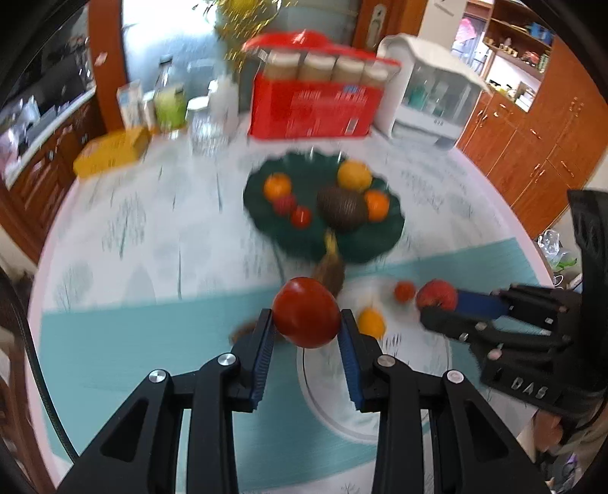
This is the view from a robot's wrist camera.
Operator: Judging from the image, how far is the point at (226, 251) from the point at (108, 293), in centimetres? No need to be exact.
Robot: Approximately 18 centimetres.
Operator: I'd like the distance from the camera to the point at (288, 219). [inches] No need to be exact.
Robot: Approximately 12 inches.
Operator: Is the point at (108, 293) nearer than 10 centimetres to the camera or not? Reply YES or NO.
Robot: NO.
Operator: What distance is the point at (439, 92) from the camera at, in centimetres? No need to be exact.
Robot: Approximately 40 centimetres.
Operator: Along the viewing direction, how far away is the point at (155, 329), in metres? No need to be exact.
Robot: Approximately 0.22 metres.
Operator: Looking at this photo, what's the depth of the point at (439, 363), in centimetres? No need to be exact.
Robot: Approximately 24 centimetres.
